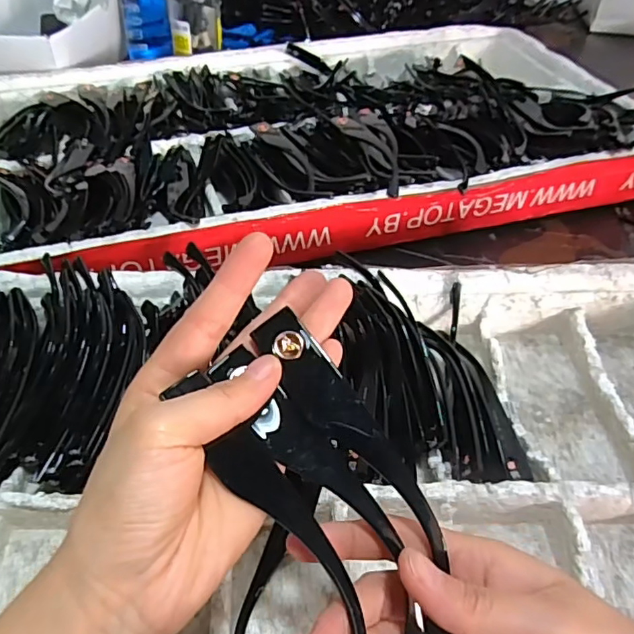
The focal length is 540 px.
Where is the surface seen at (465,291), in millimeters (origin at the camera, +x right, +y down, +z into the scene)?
(113, -18, 435)

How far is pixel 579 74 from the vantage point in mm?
701

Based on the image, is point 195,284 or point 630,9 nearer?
point 195,284

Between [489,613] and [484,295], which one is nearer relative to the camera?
[489,613]

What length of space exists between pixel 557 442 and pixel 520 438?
1.41 inches

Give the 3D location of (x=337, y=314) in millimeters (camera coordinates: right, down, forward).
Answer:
(8, 0, 227)

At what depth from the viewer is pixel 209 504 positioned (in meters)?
0.187

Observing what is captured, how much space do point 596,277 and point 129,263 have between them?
372 mm

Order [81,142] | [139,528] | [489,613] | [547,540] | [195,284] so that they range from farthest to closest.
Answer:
[81,142] > [195,284] > [547,540] > [489,613] > [139,528]

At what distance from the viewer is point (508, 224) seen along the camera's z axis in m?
0.590

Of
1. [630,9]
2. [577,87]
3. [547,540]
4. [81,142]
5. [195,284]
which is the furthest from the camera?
[630,9]

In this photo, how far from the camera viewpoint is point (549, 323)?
17.79 inches

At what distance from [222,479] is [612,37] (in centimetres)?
106.0

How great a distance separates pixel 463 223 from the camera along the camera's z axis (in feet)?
1.817

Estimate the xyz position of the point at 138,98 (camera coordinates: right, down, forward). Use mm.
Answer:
(-202, -243, 615)

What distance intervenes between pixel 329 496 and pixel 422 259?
29.6 cm

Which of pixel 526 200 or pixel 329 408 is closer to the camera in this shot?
pixel 329 408

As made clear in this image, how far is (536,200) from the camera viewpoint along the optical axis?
0.569 meters

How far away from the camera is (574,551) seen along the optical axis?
1.017ft

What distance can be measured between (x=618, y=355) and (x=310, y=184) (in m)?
0.293

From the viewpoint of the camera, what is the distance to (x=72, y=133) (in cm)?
56.1

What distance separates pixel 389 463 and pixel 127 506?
9.9 cm

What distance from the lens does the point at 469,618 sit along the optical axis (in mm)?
181
